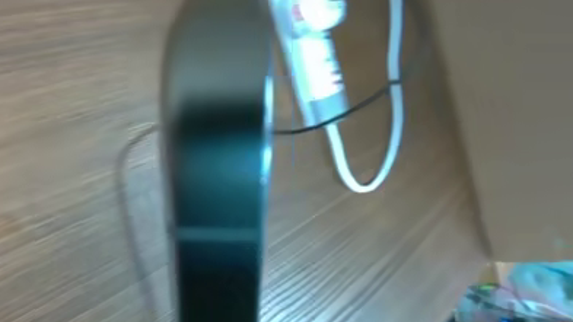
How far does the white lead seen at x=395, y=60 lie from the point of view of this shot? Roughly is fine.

roughly 745mm

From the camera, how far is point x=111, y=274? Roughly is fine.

roughly 350mm

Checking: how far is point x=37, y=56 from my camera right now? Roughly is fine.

roughly 333mm

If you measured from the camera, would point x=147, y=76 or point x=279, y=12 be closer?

point x=147, y=76

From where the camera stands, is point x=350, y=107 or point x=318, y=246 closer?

point x=318, y=246

